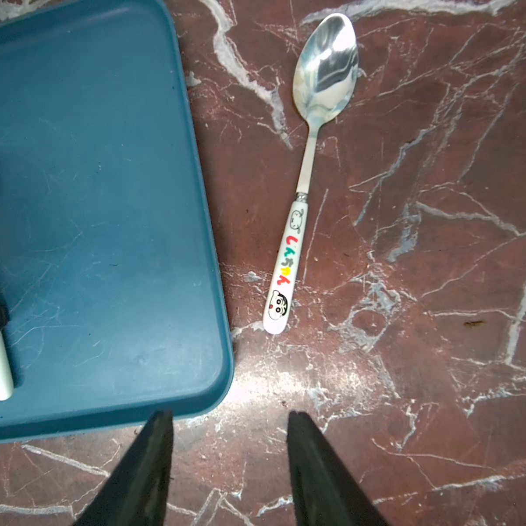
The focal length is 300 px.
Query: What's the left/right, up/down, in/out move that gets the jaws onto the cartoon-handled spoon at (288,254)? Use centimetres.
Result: Travel 3.7 centimeters to the right, 0.6 centimeters up and 10.8 centimeters forward.
